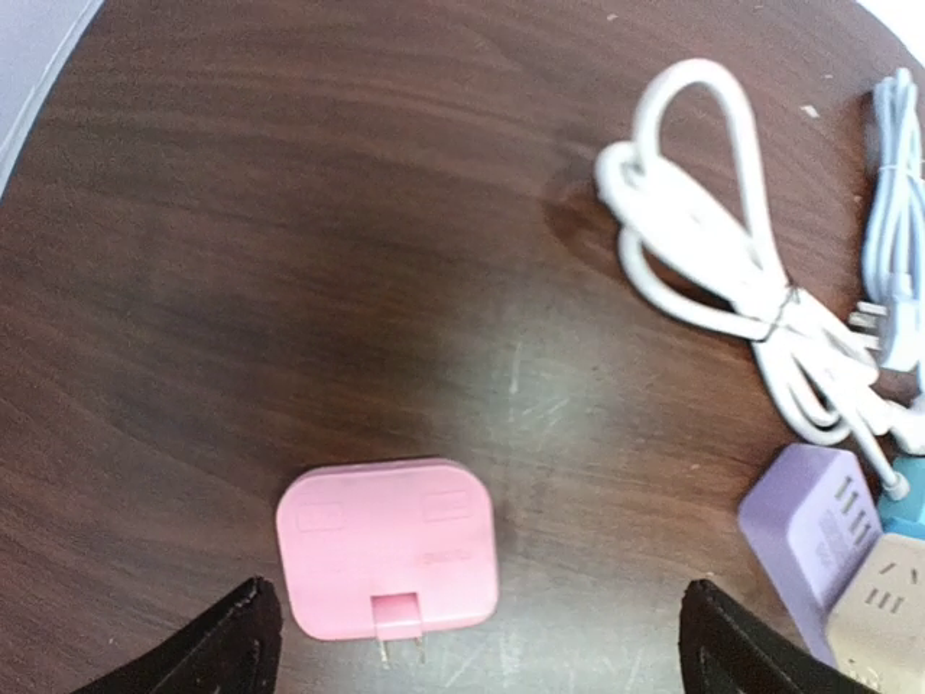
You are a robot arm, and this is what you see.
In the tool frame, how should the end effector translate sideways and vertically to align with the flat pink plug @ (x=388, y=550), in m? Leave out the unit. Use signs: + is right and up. (-0.03, -0.02)
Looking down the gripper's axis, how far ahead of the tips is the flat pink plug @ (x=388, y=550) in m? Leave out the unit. 0.04
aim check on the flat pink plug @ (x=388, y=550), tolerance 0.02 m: no
